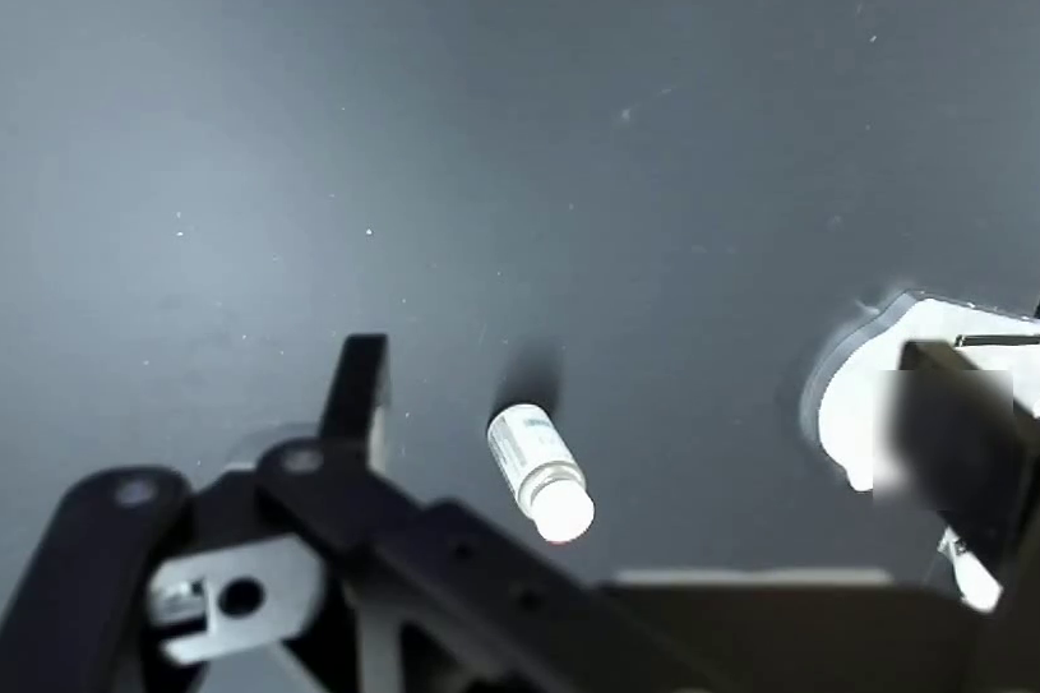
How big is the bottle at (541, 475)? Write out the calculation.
Physical size ≈ 11.3 cm
Edge pixels: (502, 408), (578, 537)
Apparent size = √((578 - 502)² + (537 - 408)²) = 150 px
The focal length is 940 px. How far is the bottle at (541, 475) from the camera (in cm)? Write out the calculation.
Depth = focal length × physical size / apparent size = 940 × 11.3 / 150 = 70.8 cm
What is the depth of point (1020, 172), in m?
0.772
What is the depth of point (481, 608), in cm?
8.3
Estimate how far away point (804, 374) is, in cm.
79.6
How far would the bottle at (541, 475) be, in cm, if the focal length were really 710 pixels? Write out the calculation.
Depth = focal length × physical size / apparent size = 710 × 11.3 / 150 = 53.5 cm
